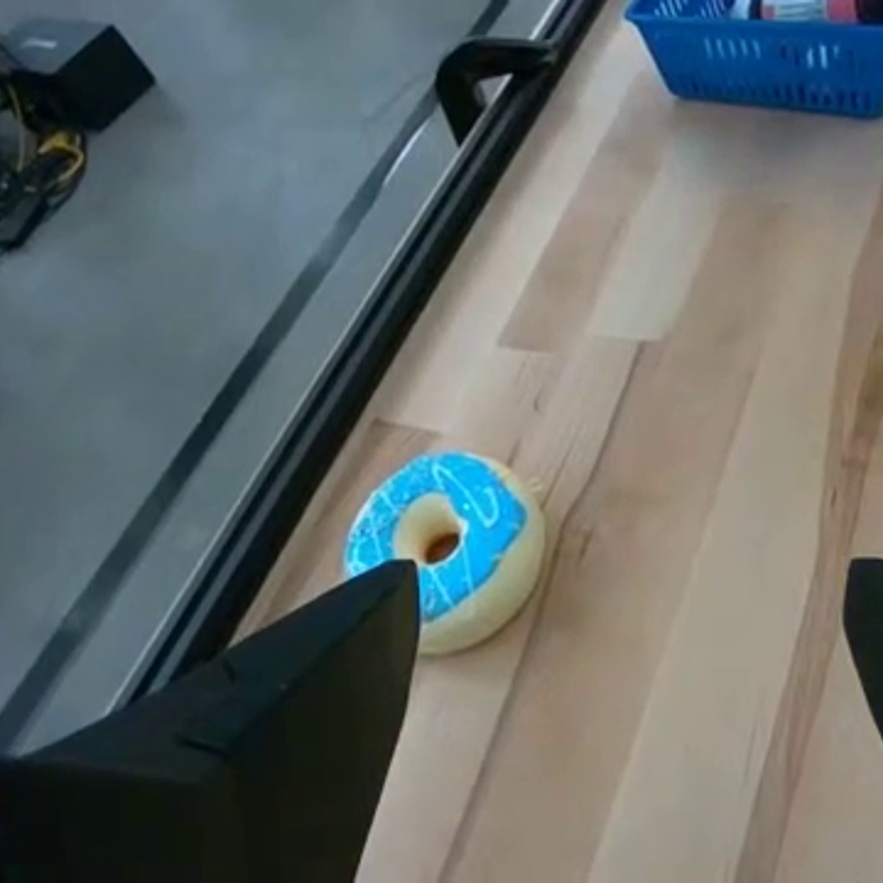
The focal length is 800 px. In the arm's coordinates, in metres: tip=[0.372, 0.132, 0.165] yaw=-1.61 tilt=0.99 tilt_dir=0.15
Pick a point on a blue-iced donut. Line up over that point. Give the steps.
Blue-iced donut: at (442, 545)
Where the gripper would land: (755, 821)
Gap right in the picture ≈ -0.110 m
Gap up in the picture ≈ 0.108 m
Picture right, in the arm's axes = (cos(yaw), sin(yaw)) = (cos(-1.61), sin(-1.61)) = (-0.039, -0.999)
Picture up, in the arm's axes = (-sin(yaw), cos(yaw)) = (0.999, -0.039)
Move = gap right × picture right + gap up × picture up = -0.110 × (-0.039, -0.999) + 0.108 × (0.999, -0.039) = (0.112, 0.106) m
Goal = tip + move = (0.372, 0.132) + (0.112, 0.106) = (0.484, 0.238) m
Distance to move = √(0.112² + 0.106²) = 0.154 m
Already lined up (within 0.02 m)? 0.154 ≥ 0.02, so no
